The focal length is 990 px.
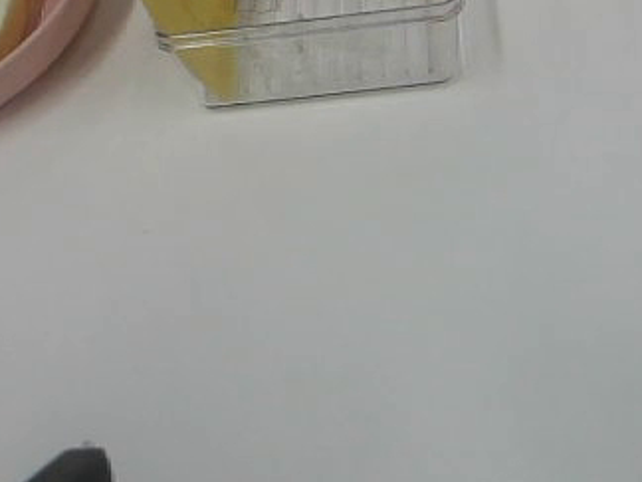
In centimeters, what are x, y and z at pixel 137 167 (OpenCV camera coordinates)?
(-8.0, -3.2, 44.2)

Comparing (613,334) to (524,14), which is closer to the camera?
(613,334)

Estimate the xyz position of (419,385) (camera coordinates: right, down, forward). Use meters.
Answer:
(0.035, 0.052, 0.354)

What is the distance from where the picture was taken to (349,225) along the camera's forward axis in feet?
1.317

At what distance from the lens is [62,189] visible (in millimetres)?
442

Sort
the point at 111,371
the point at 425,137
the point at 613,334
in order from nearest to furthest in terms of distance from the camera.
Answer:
the point at 613,334 → the point at 111,371 → the point at 425,137

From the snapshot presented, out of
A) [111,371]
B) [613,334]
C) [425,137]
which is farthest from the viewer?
[425,137]

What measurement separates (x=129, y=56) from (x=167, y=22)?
0.074 metres

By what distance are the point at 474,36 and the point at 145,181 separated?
16.2 centimetres

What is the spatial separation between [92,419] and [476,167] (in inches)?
7.10

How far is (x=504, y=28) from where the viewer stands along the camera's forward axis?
45.0cm

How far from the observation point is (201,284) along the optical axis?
398 mm

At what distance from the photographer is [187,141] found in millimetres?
445

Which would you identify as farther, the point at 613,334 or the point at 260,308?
the point at 260,308

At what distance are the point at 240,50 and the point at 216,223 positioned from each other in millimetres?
73

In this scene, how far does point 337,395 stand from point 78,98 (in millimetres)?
207

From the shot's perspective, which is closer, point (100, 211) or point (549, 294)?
point (549, 294)

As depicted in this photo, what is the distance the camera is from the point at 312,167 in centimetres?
42.3

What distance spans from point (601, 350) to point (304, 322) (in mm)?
111

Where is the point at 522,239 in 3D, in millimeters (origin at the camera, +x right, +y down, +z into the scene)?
(78, -1, 382)

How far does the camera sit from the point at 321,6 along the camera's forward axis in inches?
19.08

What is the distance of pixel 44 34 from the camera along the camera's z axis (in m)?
0.469

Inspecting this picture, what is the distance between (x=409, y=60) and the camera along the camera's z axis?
16.72 inches
